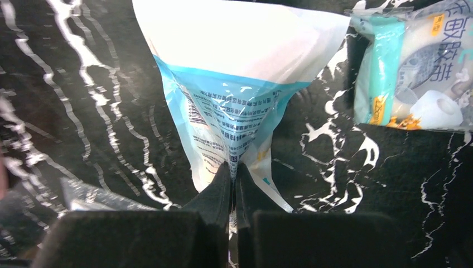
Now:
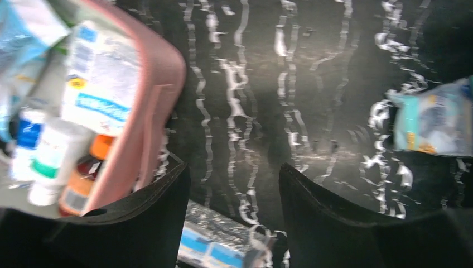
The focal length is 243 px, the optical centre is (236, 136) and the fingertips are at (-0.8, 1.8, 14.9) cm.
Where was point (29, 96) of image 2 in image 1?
out of view
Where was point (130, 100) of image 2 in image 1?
out of view
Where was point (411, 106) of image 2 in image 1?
[390, 44]
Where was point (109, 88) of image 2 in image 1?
out of view
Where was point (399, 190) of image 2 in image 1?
[356, 170]
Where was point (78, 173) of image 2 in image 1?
out of view
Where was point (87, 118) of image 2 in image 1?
out of view
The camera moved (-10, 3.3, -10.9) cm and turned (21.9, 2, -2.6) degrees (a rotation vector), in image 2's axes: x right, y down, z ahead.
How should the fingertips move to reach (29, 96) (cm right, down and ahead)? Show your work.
In image 1: out of view, so can't triangulate
Depth ≈ 26.5 cm
Right of the camera ≈ -23.0 cm
Down from the camera ≈ -4.4 cm
From the fingertips = (right, down, depth) - fingertips = (-23.0, -4.4, 26.5) - (-0.8, 1.8, 14.9) = (-22.2, -6.2, 11.6) cm
Between the fingers? no
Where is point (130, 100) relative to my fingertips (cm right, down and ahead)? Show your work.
In image 1: out of view, so can't triangulate
Depth ≈ 23.7 cm
Right of the camera = (x - centre x) * depth / focal length = (130 - 236) * 23.7 / 243 = -10.3 cm
Down from the camera = (y - centre y) * depth / focal length = (100 - 136) * 23.7 / 243 = -3.5 cm
From the fingertips = (right, down, depth) - fingertips = (-10.3, -3.5, 23.7) - (-0.8, 1.8, 14.9) = (-9.5, -5.3, 8.8) cm
Between the fingers? no
